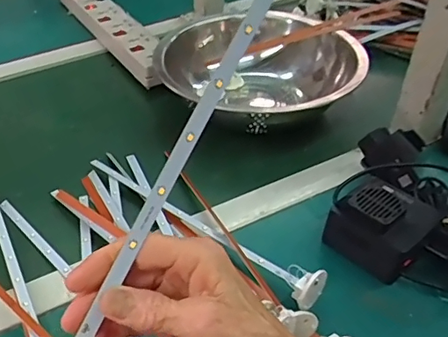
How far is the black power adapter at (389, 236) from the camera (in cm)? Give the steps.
Edge pixels: (335, 193), (421, 251)
True span ≈ 9.5 cm
Span in pixels = √((421 − 335)² + (251 − 193)²) = 104 px
Focal length ≈ 500 px
Depth = focal length × true span ÷ span in pixels = 500 × 9.5 ÷ 104 = 45.7 cm
